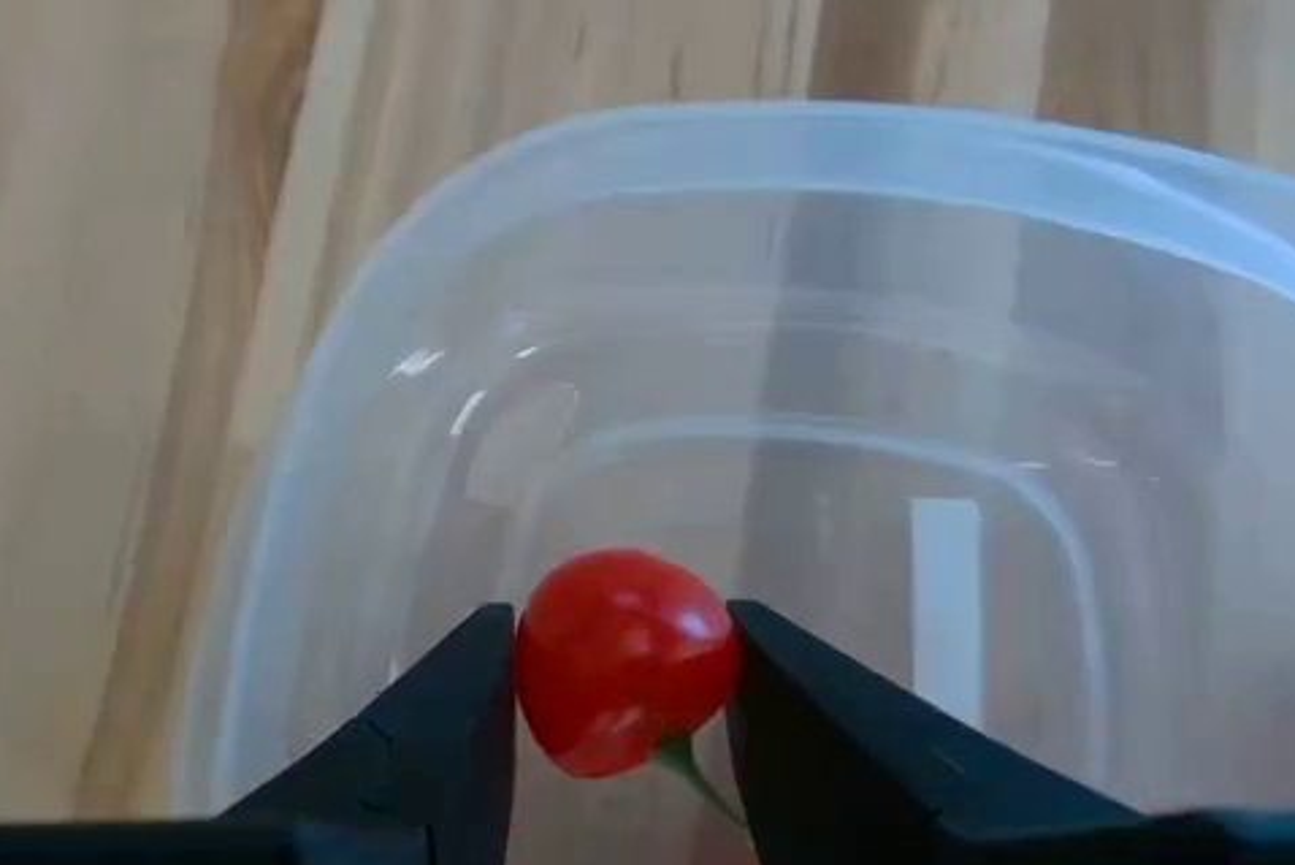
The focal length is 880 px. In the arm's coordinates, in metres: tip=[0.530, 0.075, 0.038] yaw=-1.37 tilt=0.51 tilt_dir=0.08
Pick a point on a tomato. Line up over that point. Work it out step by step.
Tomato: pixel (624, 641)
Going straight down, the gripper lands at: (629, 642)
Offset right in the picture ≈ -0.003 m
Offset up in the picture ≈ 0.001 m
Picture right, in the arm's axes = (cos(yaw), sin(yaw)) = (cos(-1.37), sin(-1.37)) = (0.199, -0.980)
Picture up, in the arm's axes = (-sin(yaw), cos(yaw)) = (0.980, 0.199)
Move = offset right × picture right + offset up × picture up = -0.003 × (0.199, -0.980) + 0.001 × (0.980, 0.199) = (0.000, 0.003) m
Target = tip + move = (0.530, 0.075) + (0.000, 0.003) = (0.530, 0.078) m
Length of the move = √(0.000² + 0.003²) = 0.003 m
Lined up before moving (within 0.02 m)? 0.003 < 0.02, so yes
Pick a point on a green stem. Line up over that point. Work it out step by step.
Green stem: pixel (673, 755)
Going straight down, the gripper lands at: (629, 642)
Offset right in the picture ≈ 0.003 m
Offset up in the picture ≈ -0.013 m
Picture right, in the arm's axes = (cos(yaw), sin(yaw)) = (cos(-1.37), sin(-1.37)) = (0.199, -0.980)
Picture up, in the arm's axes = (-sin(yaw), cos(yaw)) = (0.980, 0.199)
Move = offset right × picture right + offset up × picture up = 0.003 × (0.199, -0.980) + (-0.013) × (0.980, 0.199) = (-0.012, -0.006) m
Target = tip + move = (0.530, 0.075) + (-0.012, -0.006) = (0.518, 0.069) m
Length of the move = √((-0.012)² + (-0.006)²) = 0.013 m
Lined up before moving (within 0.02 m)? 0.013 < 0.02, so yes
